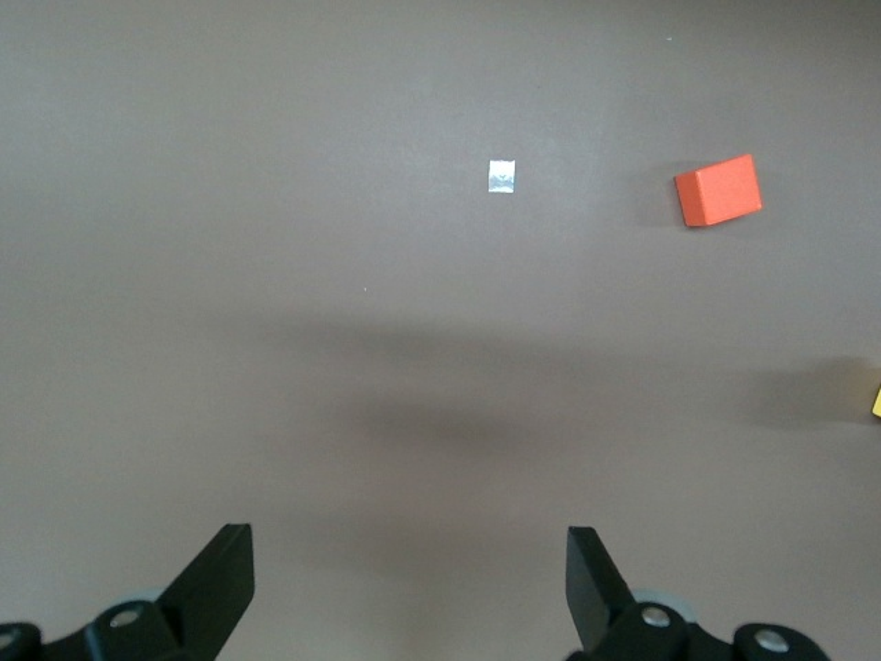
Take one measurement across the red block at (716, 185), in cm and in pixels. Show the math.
Actual size: about 4.9 cm
Edges: (711, 166), (727, 220)
Apparent size = sqrt((727 - 711)^2 + (220 - 166)^2) = 56 px
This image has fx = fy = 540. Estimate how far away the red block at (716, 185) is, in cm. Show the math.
Depth = focal length * actual size / apparent size = 540 * 4.9 / 56 = 47.2 cm
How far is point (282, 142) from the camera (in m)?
0.51
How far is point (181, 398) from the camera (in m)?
0.57
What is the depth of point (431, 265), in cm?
52.8
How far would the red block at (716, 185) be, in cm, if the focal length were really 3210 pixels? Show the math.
Depth = focal length * actual size / apparent size = 3210 * 4.9 / 56 = 280.9 cm
